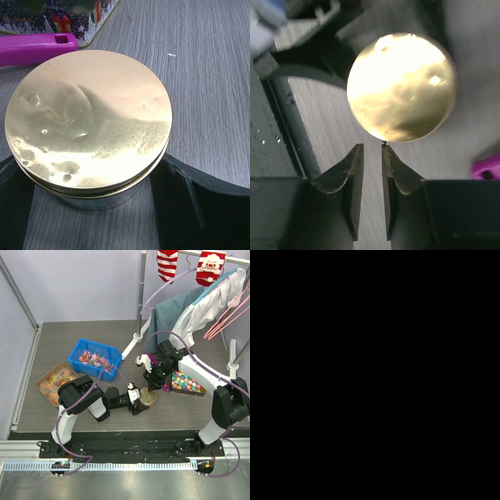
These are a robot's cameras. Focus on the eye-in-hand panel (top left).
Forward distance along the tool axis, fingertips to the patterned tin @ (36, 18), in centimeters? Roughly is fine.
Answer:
About 14 cm.
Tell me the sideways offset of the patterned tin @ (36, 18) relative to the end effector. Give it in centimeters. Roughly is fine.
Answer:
6 cm to the left.
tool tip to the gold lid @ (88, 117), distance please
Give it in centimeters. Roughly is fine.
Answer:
About 6 cm.
